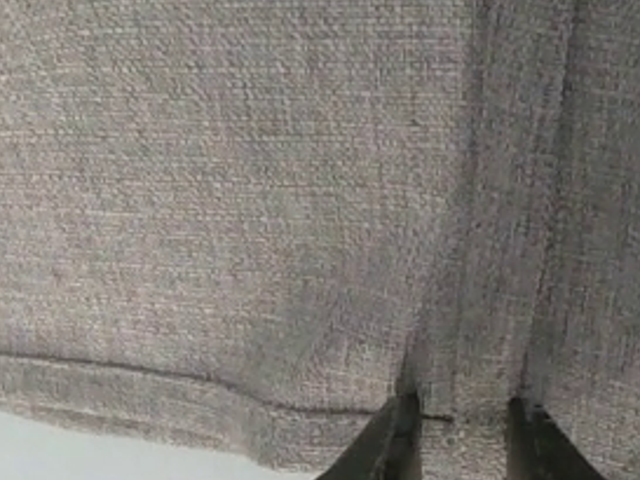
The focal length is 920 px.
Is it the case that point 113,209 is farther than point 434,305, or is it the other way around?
point 113,209

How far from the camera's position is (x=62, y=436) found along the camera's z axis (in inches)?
9.09

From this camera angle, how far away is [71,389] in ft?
0.674

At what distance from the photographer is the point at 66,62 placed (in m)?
0.167

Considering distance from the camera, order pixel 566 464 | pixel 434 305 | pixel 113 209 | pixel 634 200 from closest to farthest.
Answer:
pixel 566 464, pixel 634 200, pixel 434 305, pixel 113 209

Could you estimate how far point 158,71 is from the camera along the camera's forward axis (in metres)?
0.161

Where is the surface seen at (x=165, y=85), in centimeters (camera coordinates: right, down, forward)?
(-2.5, -2.6, 16.2)

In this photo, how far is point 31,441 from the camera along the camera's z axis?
0.237m

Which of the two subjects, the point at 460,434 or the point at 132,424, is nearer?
the point at 460,434

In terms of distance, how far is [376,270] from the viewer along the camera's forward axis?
16.0 centimetres

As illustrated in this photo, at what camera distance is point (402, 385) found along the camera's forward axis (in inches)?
6.52

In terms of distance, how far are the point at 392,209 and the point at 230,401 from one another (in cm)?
5.9

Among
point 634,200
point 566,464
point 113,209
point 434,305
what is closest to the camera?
point 566,464

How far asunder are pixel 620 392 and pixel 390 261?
0.045 m

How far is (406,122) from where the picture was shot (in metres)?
0.145

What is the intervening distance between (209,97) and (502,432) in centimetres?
7.6

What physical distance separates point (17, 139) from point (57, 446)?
8.7 centimetres

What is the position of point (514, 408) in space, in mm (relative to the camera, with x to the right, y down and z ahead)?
(30, 26, 143)

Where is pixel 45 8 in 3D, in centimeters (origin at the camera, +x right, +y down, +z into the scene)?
(-4.3, -3.8, 16.3)

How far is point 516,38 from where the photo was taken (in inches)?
5.14

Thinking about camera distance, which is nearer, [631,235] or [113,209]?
[631,235]
